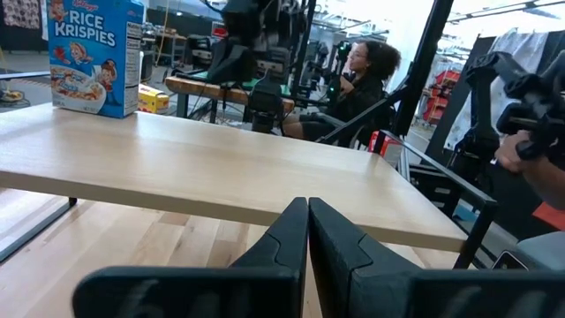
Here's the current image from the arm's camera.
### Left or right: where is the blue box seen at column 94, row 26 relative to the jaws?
Left

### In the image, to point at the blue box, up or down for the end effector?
Up

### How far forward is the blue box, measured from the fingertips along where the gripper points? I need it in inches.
About 8.3 in

